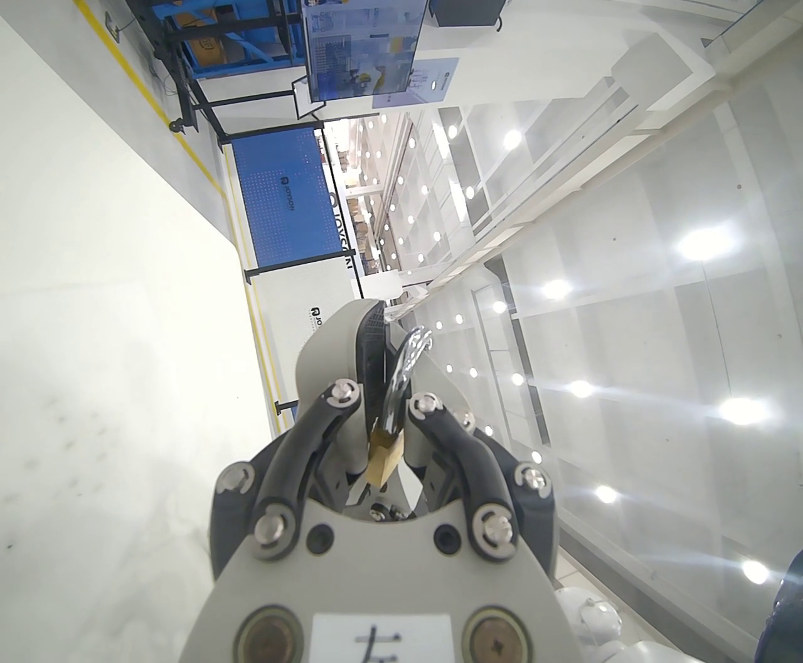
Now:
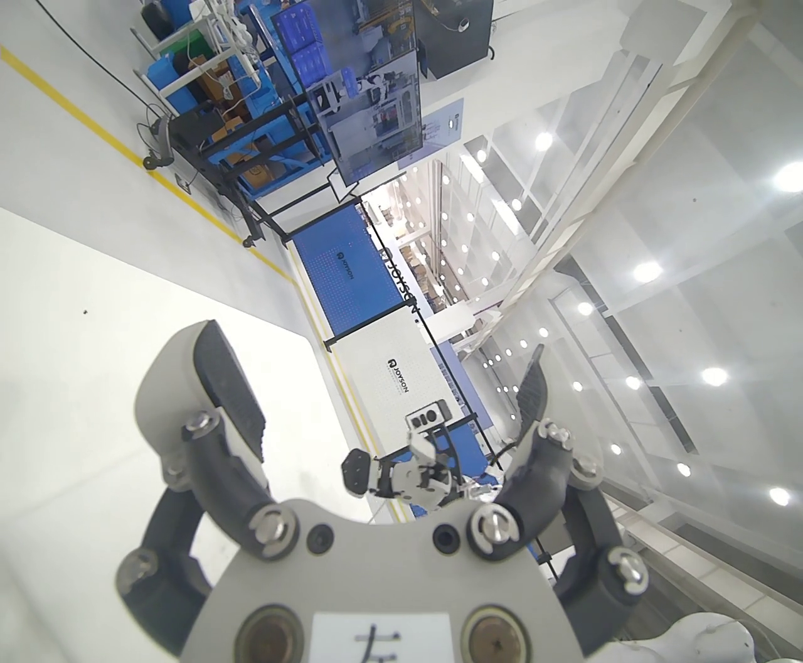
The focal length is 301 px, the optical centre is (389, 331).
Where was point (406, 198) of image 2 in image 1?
[367, 147]
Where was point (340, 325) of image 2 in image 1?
[267, 258]
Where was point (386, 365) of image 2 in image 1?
[308, 312]
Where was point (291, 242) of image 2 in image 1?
[229, 146]
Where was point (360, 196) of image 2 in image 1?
[323, 121]
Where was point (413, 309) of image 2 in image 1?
[349, 262]
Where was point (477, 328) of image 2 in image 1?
[402, 300]
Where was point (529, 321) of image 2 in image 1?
[449, 306]
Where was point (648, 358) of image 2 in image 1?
[535, 361]
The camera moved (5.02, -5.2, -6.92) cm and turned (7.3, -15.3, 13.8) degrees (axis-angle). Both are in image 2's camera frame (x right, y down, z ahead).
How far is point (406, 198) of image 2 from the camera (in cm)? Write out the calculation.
In image 1: (367, 147)
Lens distortion: small
Corrected for the turn = (367, 147) rotated by (-7.3, 15.3, -13.8) degrees = (410, 197)
Parallax in x = 410 - 406 = 4 px, too small to triangulate
Depth ≈ 617.1 cm
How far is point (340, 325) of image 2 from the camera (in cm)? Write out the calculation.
In image 1: (267, 258)
Lens distortion: small
Corrected for the turn = (267, 258) rotated by (-7.3, 15.3, -13.8) degrees = (346, 320)
Parallax in x = 346 - 340 = 6 px, too small to triangulate
Depth ≈ 355.3 cm
